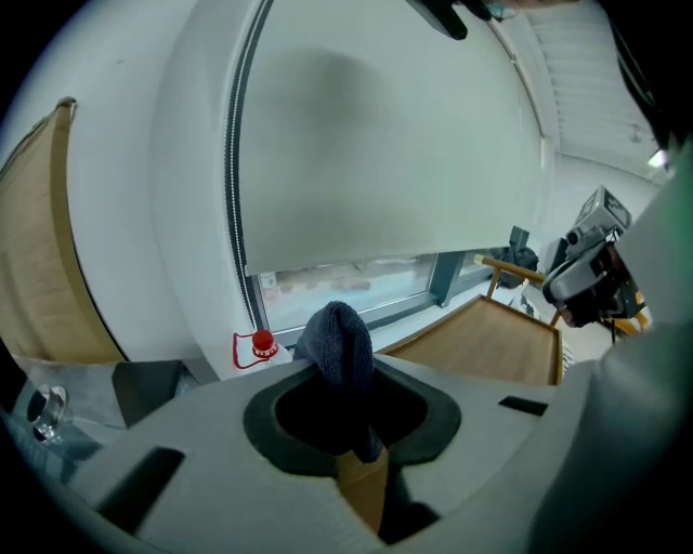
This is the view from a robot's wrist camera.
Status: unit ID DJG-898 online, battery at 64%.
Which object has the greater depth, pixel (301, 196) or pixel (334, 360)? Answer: Pixel (301, 196)
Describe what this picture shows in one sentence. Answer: A wide-angle view from a gripper holding a dark, fuzzy fabric item in a bright room, with a pale roller blind partly covering a window and a wooden-framed tray or table to the right.
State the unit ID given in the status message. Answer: The unit ID is DJG-898.
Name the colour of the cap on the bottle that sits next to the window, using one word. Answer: Red
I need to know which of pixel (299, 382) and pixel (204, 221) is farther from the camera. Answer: Pixel (204, 221)
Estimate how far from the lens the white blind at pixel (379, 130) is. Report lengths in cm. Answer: 30.8 cm
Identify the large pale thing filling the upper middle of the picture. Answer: A roller blind
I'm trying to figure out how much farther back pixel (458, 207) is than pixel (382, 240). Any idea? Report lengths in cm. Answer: 10.9 cm
